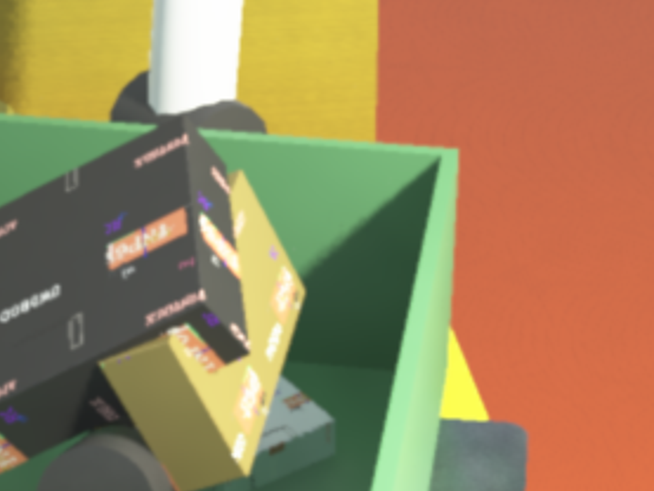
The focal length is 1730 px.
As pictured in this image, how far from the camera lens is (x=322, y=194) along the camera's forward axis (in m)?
1.113

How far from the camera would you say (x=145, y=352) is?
83.3 centimetres

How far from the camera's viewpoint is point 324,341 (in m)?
1.170

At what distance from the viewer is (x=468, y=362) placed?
2.504 metres
